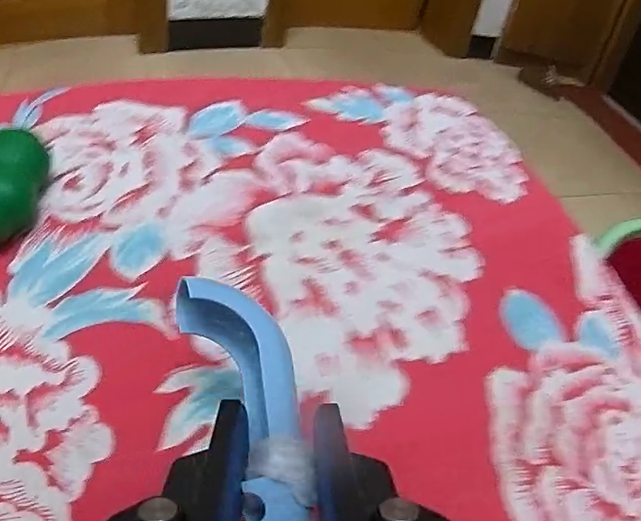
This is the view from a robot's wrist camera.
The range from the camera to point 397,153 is 30.6cm.
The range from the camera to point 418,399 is 18.2cm.
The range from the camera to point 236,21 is 163.7cm.
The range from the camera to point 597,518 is 15.5cm.
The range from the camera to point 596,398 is 19.8cm.
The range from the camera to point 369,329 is 20.2cm.
